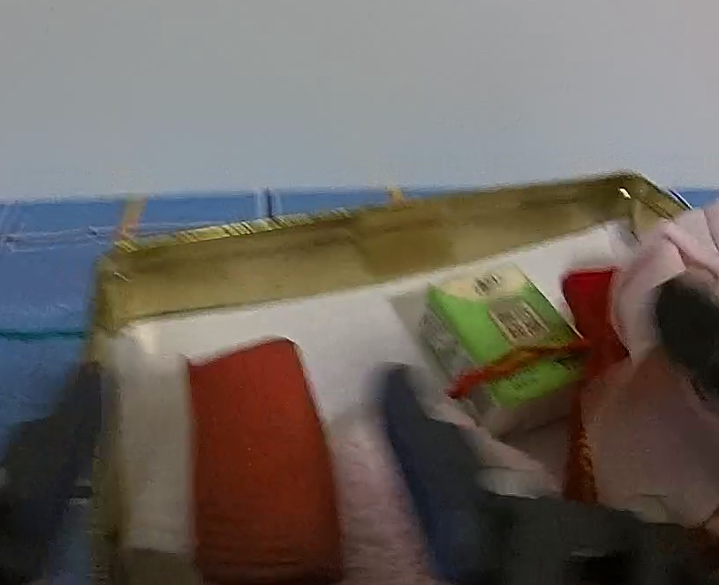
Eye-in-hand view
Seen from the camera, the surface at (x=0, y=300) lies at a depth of 22.9 cm.
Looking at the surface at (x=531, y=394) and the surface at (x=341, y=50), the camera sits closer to the surface at (x=531, y=394).
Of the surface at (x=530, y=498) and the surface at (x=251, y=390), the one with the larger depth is the surface at (x=251, y=390).
